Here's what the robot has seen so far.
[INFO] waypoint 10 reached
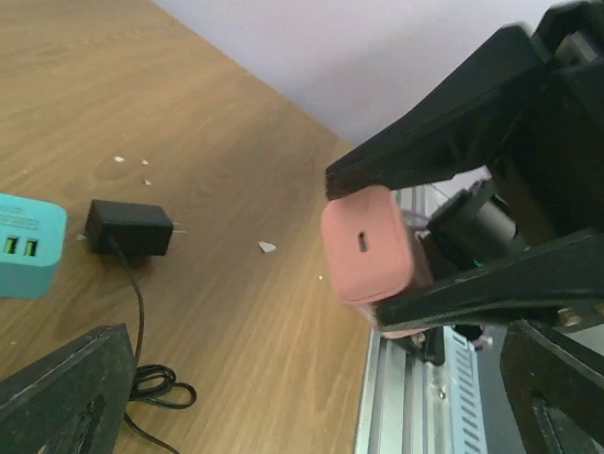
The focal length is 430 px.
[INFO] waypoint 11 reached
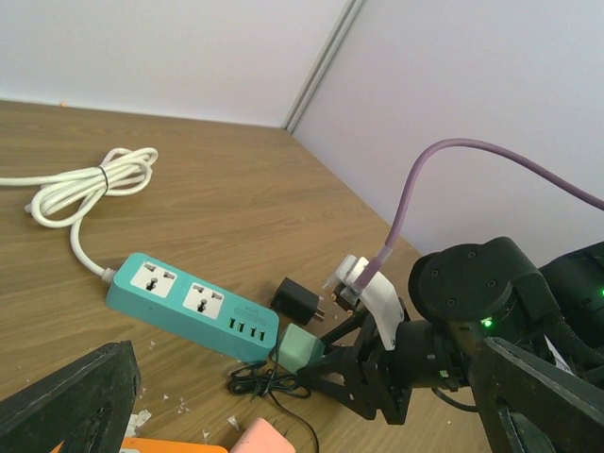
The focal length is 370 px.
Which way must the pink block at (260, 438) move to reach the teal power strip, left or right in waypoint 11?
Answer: left
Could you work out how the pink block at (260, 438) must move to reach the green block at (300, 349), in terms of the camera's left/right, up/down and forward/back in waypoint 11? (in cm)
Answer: right 3.0 / up 4.1 / forward 8.8
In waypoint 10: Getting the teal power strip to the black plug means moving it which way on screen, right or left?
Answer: right
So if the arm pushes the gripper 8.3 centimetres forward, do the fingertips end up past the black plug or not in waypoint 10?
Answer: No.
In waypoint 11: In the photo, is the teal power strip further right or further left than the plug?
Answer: left
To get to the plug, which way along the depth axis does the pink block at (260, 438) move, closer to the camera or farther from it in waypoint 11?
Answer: farther
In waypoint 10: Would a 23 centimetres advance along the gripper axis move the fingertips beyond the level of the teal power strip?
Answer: Yes.
